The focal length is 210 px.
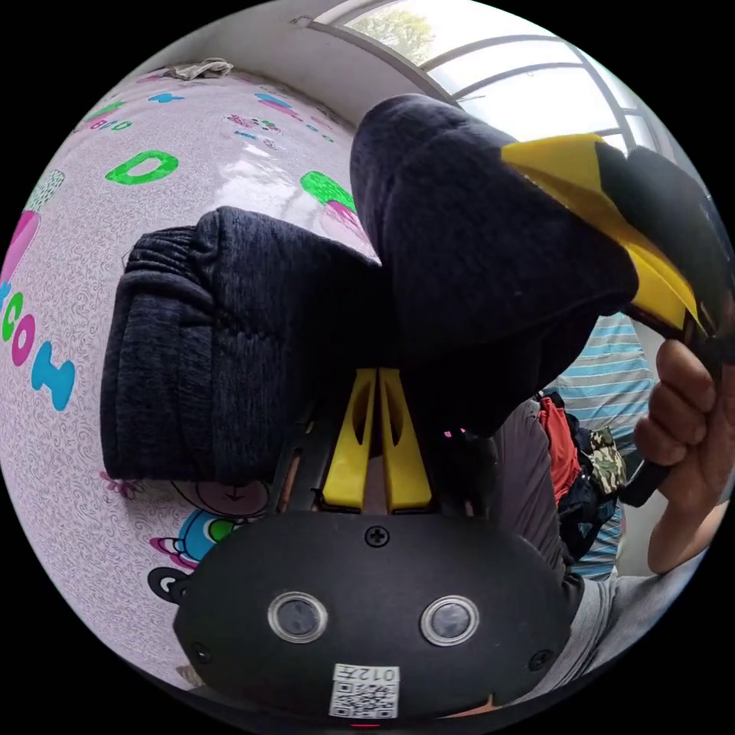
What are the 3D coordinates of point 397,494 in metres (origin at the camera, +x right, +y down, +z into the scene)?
(0.009, 0.039, 0.064)

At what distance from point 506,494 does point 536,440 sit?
0.513 feet

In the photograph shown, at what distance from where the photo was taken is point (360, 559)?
0.041 metres

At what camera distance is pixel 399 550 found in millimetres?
43

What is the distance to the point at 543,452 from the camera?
368 millimetres

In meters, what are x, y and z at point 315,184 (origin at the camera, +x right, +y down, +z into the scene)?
(-0.094, -0.320, 0.276)

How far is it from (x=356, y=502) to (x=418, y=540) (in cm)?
2.4

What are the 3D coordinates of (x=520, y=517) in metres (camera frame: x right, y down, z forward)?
(0.266, 0.255, 0.277)

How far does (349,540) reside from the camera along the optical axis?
45mm

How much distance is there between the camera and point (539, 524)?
0.839ft

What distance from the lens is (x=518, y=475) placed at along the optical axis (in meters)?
0.346

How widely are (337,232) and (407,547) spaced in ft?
1.133

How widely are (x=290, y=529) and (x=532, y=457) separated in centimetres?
50.6

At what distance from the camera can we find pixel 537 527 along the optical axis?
9.94 inches

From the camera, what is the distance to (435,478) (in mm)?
67

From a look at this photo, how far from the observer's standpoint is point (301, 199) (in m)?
0.240
